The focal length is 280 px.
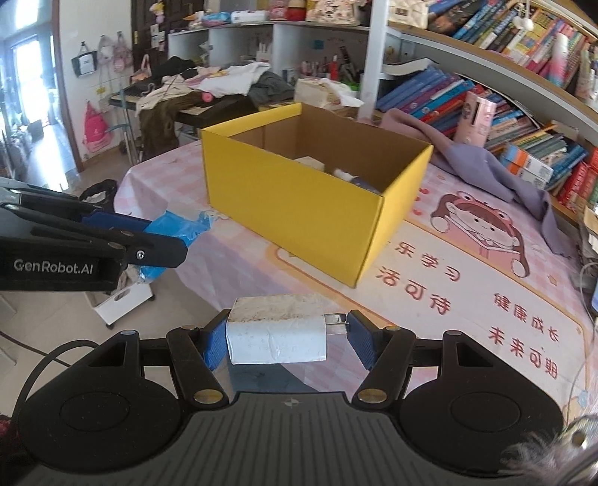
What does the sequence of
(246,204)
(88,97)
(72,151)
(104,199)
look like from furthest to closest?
1. (72,151)
2. (88,97)
3. (104,199)
4. (246,204)

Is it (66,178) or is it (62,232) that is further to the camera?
(66,178)

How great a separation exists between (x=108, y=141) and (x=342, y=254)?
272.4 centimetres

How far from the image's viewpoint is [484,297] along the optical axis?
0.298 m

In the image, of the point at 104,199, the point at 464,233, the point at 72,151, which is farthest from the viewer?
the point at 72,151

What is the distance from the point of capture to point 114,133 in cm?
210.5

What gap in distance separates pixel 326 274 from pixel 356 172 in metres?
0.220

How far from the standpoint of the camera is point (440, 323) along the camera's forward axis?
270 millimetres

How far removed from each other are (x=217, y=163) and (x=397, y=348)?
0.311m

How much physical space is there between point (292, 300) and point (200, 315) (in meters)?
1.055

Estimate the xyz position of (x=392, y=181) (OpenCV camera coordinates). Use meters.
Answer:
(0.164, -0.108, 0.414)

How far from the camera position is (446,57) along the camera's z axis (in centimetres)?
65.0

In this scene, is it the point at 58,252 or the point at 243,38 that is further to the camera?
the point at 243,38

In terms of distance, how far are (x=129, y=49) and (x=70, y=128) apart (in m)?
0.897

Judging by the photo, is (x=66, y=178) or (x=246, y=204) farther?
(x=66, y=178)

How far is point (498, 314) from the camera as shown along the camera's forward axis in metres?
0.276

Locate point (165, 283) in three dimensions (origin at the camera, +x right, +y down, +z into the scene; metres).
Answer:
(-0.575, 0.163, 1.206)

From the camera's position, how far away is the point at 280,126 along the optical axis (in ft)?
1.417

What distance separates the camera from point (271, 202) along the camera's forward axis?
30.6cm

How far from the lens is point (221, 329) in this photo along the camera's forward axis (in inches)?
4.50

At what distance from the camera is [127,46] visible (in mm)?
1706

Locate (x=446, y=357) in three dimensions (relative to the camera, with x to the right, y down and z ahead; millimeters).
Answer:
(46, 32, 68)

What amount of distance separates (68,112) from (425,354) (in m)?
2.826
